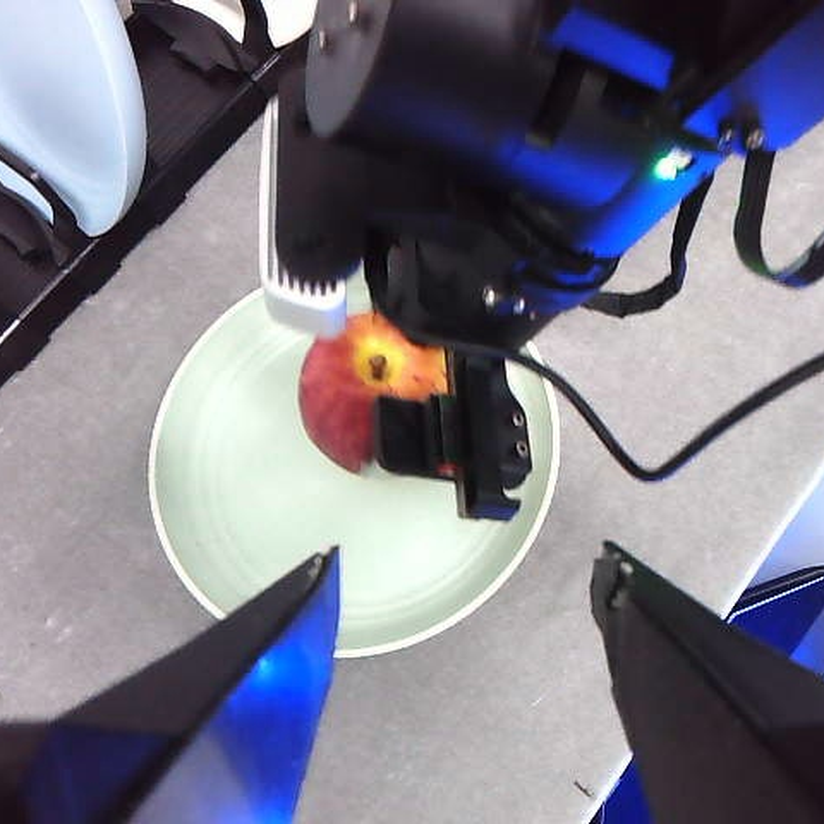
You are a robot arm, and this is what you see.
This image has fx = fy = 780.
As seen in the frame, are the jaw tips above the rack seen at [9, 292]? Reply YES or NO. NO
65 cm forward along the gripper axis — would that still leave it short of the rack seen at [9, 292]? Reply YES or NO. NO
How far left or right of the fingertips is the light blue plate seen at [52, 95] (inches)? Left 8.9 in
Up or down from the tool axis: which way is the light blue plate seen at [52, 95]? Up
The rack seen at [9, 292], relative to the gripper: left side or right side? Left
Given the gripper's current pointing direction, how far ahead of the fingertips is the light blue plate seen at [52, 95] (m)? 0.349 m
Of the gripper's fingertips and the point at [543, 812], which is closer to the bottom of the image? The point at [543, 812]
